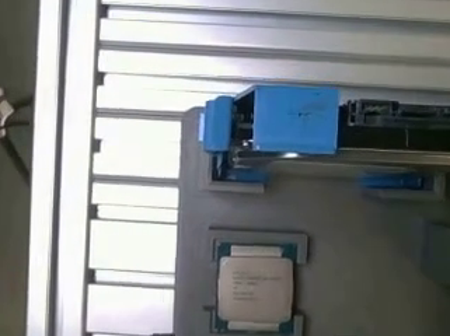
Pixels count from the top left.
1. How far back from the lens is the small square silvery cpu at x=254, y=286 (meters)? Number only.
0.313
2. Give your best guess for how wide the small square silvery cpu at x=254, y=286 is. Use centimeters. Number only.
4.3
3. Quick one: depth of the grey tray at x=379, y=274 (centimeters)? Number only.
32.4
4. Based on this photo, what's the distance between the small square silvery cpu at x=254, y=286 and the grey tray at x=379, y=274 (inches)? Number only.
3.0
